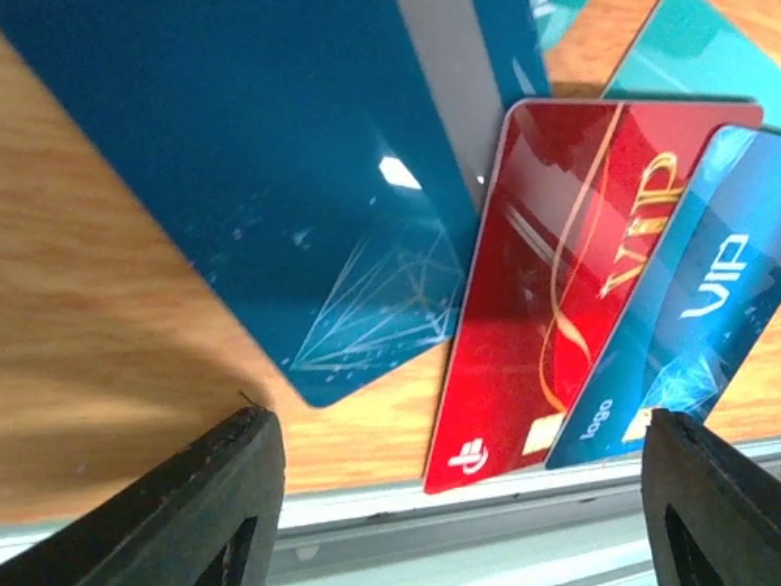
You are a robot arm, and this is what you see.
Between the claim that the thin credit card at (766, 194) is further left than the blue credit card at (295, 67) and the claim that the blue credit card at (295, 67) is further left than the thin credit card at (766, 194), which is mistaken, the second claim or the first claim?
A. the first claim
B. the second claim
=> A
Does a push to the left in the image carry the thin credit card at (766, 194) away from or toward the blue credit card at (295, 67)?
A. away from
B. toward
=> B
Suppose a depth-based mist overlay is applied to the picture. Which of the blue credit card at (295, 67) or the thin credit card at (766, 194) would be hidden less by the mist?
A. the blue credit card
B. the thin credit card
=> A
If pixels are streamed from the bottom row upward, does the blue credit card at (295, 67) arrive before the thin credit card at (766, 194)?
A. no
B. yes
=> A
